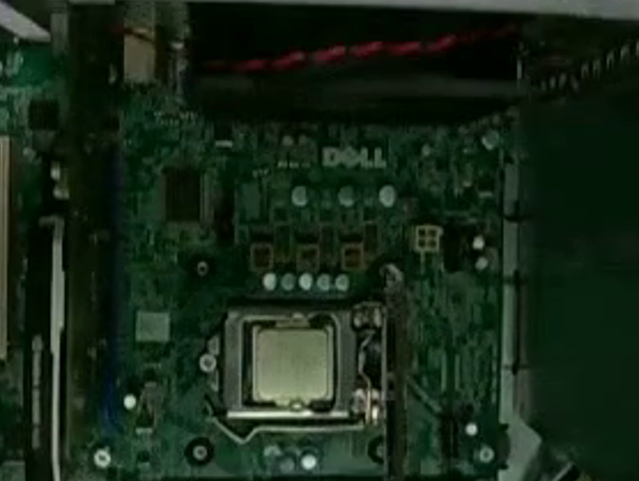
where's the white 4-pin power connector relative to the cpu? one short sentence It's above and to the right of the CPU.
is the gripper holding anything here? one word No
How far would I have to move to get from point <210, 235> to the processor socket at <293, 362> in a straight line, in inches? approx. 2.4 inches
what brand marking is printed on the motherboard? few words DELL in white letters
